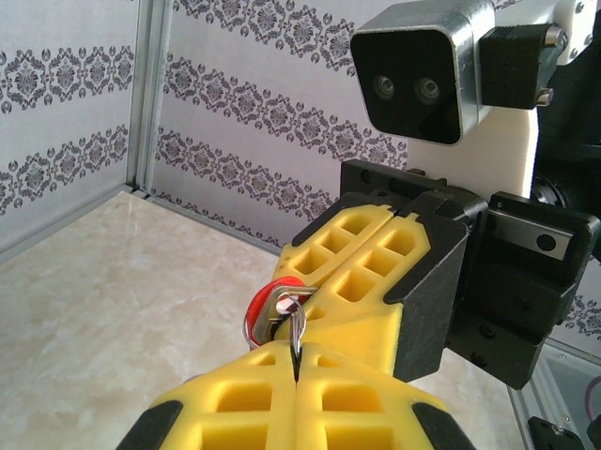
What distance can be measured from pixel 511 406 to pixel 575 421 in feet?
0.348

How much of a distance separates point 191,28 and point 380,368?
635 millimetres

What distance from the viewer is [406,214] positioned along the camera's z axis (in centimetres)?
13.3

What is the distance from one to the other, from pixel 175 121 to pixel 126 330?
40.0 cm

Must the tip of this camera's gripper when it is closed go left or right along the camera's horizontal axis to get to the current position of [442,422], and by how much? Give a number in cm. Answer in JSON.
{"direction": "right", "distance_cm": 2.3}

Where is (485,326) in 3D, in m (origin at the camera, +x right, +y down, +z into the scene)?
(0.074, 0.038, 0.142)

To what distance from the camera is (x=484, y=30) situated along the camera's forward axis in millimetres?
109

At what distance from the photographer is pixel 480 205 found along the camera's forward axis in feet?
0.430

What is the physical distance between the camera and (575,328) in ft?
2.178

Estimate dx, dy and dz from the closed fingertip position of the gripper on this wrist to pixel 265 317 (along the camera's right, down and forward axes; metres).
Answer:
(-0.009, -0.008, 0.015)

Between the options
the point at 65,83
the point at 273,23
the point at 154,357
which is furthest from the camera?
the point at 273,23

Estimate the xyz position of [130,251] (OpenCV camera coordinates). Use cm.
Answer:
(-24.2, 3.5, 54.5)

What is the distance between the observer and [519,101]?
114mm

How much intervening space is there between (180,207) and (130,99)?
21.3 centimetres

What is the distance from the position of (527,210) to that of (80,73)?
22.86 inches

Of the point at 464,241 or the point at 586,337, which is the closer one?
the point at 464,241

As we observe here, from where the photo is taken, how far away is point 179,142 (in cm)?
69.5

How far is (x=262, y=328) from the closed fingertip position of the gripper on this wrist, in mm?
20

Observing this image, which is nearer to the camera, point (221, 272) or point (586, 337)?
point (221, 272)

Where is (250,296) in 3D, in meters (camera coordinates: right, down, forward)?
(-0.065, 0.101, 0.546)

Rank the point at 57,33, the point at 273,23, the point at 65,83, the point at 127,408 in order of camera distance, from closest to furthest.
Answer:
the point at 127,408, the point at 57,33, the point at 65,83, the point at 273,23

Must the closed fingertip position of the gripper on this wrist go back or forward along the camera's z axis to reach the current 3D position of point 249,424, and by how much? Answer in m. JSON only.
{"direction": "back", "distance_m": 0.034}

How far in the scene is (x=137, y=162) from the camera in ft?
2.327

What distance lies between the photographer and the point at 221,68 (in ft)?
2.010

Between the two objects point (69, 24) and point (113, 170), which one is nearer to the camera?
point (69, 24)

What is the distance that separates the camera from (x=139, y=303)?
0.474 metres

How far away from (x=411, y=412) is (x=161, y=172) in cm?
74.6
